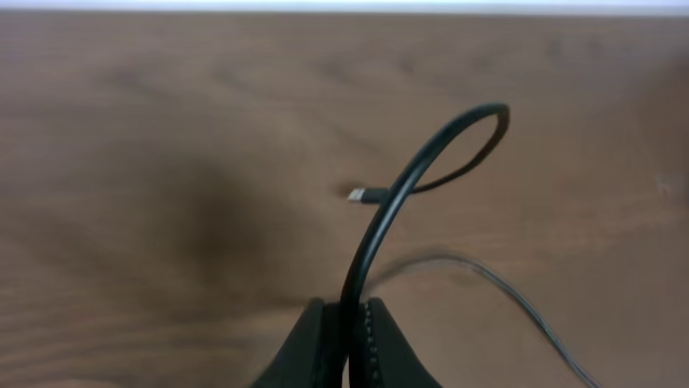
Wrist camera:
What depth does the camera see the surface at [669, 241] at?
366 mm.
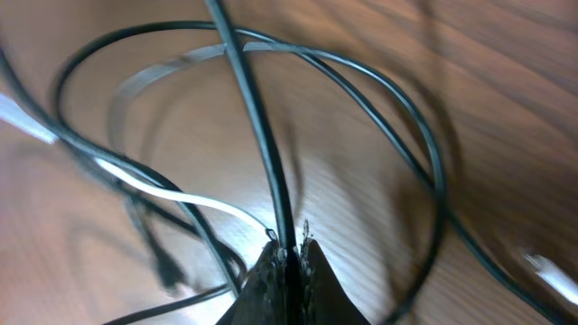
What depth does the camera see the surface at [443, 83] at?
145 mm.
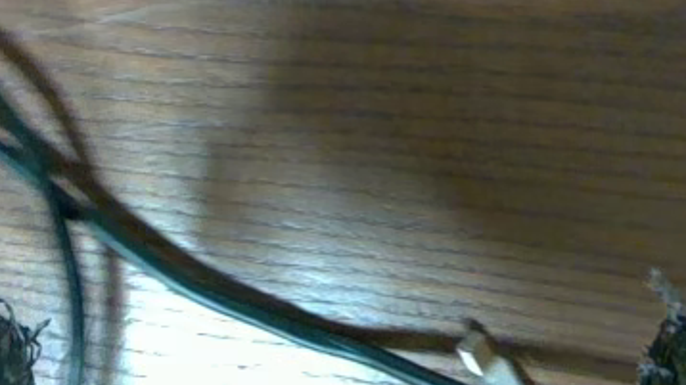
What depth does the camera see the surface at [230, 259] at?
140 mm.
